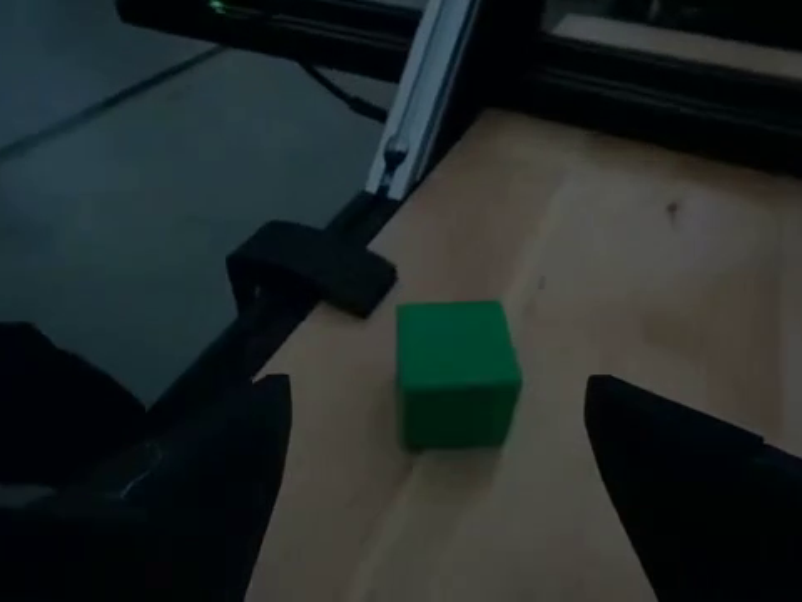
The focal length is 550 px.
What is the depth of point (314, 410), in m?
0.163
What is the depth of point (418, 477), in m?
0.148
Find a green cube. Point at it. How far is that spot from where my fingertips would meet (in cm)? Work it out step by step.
Where the fingertips would meet: at (443, 395), depth ≈ 10.9 cm
Green cube: at (458, 368), depth ≈ 13.8 cm
Forward = object depth - fingertip depth = 13.8 - 10.9 = 2.9 cm
Right of the fingertips ≈ 0.7 cm
Down from the fingertips ≈ -0.2 cm
Straight-line distance = sqrt(forward^2 + right^2 + down^2) = sqrt(2.9^2 + 0.7^2 + (-0.2)^2) = 3.0 cm
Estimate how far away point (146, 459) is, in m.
0.069
